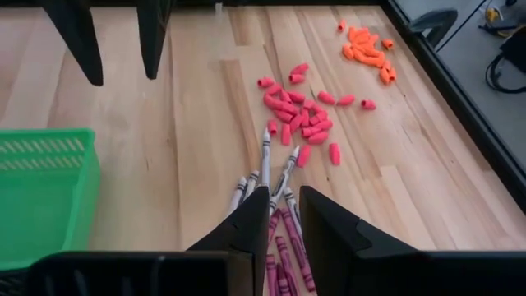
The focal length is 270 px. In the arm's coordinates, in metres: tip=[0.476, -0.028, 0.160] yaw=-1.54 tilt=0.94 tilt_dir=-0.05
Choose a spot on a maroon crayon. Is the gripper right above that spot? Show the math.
Maroon crayon: pixel (288, 217)
Where the gripper would land: (253, 267)
Gap right in the image ≈ 0.032 m
Gap up in the image ≈ 0.046 m
Image right, in the arm's axes = (cos(yaw), sin(yaw)) = (cos(-1.54), sin(-1.54)) = (0.031, -1.000)
Image up, in the arm's axes = (-sin(yaw), cos(yaw)) = (1.000, 0.031)
Move = gap right × image right + gap up × image up = 0.032 × (0.031, -1.000) + 0.046 × (1.000, 0.031) = (0.047, -0.031) m
New position = tip + move = (0.476, -0.028) + (0.047, -0.031) = (0.523, -0.059) m
Length of the move = √(0.047² + (-0.031)²) = 0.056 m
Lined up (within 0.02 m)? 0.056 ≥ 0.02, so no
